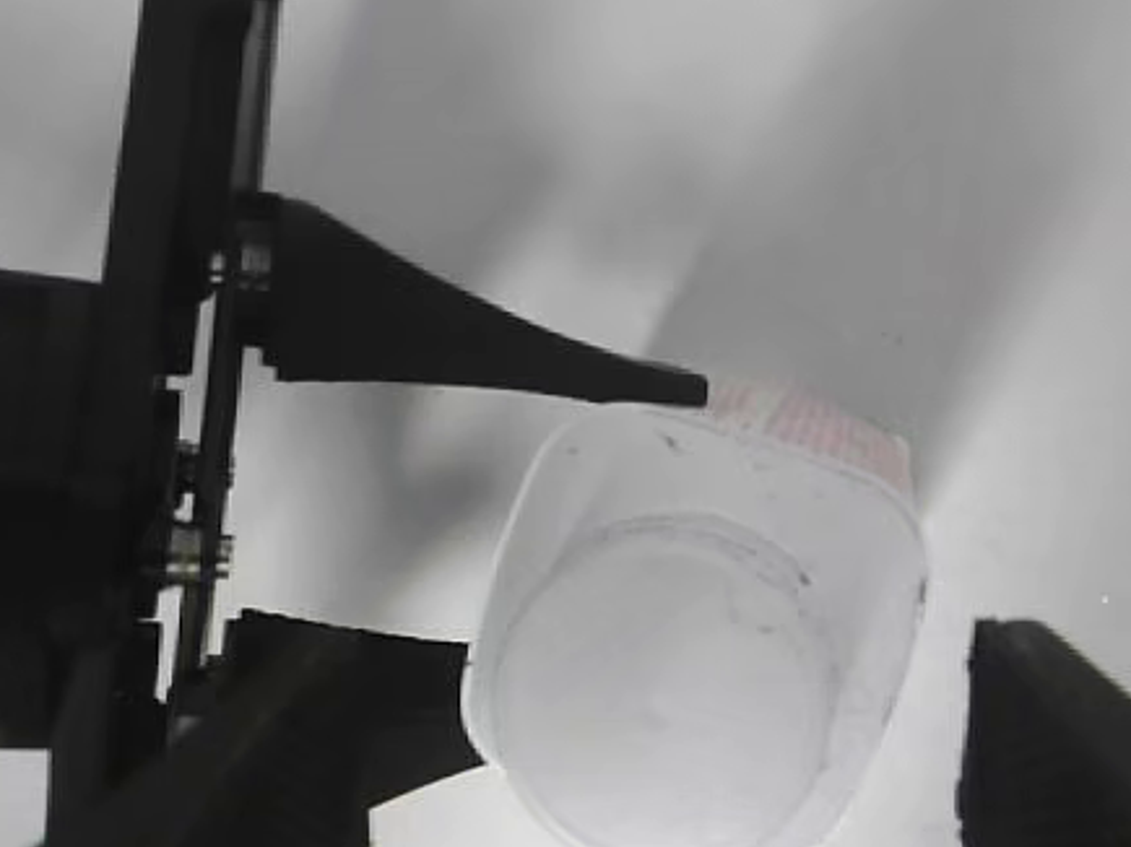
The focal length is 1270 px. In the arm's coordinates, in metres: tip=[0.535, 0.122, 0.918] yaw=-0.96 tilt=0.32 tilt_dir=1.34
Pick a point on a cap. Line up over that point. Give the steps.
Cap: at (661, 695)
Going straight down, the gripper lands at: (711, 630)
Offset right in the picture ≈ -0.007 m
Offset up in the picture ≈ -0.008 m
Picture right, in the arm's axes = (cos(yaw), sin(yaw)) = (cos(-0.96), sin(-0.96)) = (0.574, -0.819)
Picture up, in the arm's axes = (-sin(yaw), cos(yaw)) = (0.819, 0.574)
Move = offset right · picture right + offset up · picture up = -0.007 · (0.574, -0.819) + (-0.008) · (0.819, 0.574) = (-0.011, 0.001) m
New position = tip + move = (0.535, 0.122) + (-0.011, 0.001) = (0.524, 0.123) m
Distance to move = √((-0.011)² + 0.001²) = 0.011 m
Lined up already (within 0.02 m)? 0.011 < 0.02, so yes
